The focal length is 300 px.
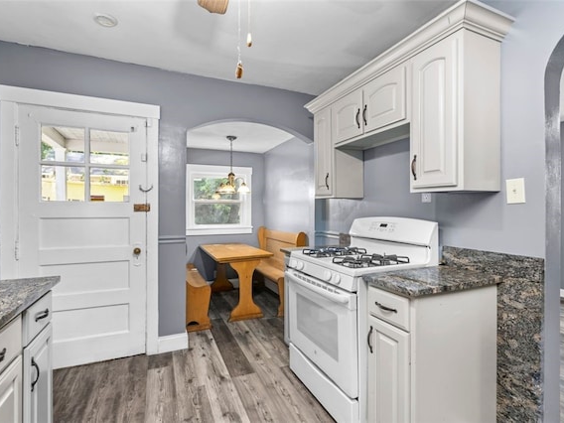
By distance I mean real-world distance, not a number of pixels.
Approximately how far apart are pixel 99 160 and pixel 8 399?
1.88 meters

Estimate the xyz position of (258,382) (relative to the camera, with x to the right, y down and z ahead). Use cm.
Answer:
(-18, 127, 221)

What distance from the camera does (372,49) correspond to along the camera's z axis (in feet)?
7.71

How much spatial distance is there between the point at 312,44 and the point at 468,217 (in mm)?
1629

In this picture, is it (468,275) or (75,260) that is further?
(75,260)

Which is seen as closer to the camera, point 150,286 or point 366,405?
point 366,405

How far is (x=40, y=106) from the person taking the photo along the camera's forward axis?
7.41 ft

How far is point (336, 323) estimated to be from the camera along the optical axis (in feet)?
5.82

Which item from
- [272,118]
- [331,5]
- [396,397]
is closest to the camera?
[396,397]

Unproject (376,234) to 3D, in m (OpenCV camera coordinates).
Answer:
(0.73, 0.18, 2.35)

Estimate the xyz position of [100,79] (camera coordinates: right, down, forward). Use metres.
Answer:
(-1.51, -1.09, 2.44)

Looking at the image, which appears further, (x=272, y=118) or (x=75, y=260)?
(x=272, y=118)

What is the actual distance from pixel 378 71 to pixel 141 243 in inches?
90.4

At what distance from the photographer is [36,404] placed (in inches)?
48.6

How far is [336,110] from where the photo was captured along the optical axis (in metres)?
2.54

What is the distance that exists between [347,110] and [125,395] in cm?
264

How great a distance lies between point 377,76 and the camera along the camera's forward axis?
2.08 meters

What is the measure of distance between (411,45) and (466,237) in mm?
1194

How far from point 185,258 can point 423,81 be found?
2.32m

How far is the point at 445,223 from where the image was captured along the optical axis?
200 cm

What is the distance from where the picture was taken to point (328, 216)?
3320 millimetres

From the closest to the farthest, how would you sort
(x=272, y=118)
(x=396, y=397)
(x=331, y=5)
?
(x=396, y=397)
(x=331, y=5)
(x=272, y=118)

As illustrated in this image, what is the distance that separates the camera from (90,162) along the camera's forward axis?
241cm
